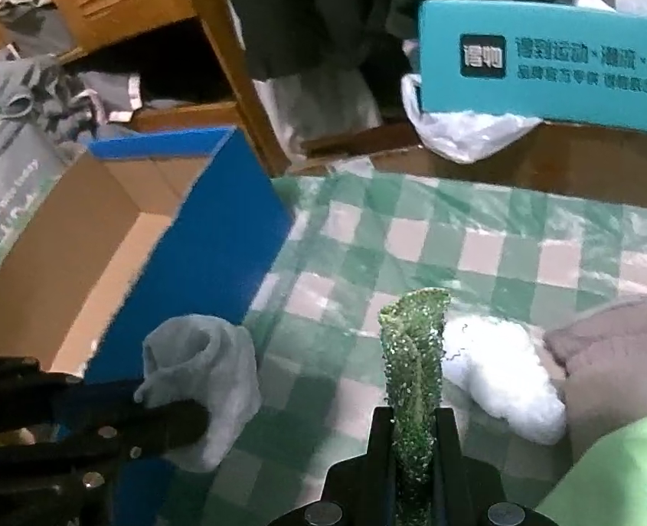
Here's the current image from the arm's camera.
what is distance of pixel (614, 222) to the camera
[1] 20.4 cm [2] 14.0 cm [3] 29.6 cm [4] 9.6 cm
3

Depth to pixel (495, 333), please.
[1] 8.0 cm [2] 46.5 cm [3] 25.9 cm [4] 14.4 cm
3

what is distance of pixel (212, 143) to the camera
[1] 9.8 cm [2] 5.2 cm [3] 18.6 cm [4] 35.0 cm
4

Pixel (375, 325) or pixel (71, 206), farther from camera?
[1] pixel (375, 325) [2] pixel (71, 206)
2

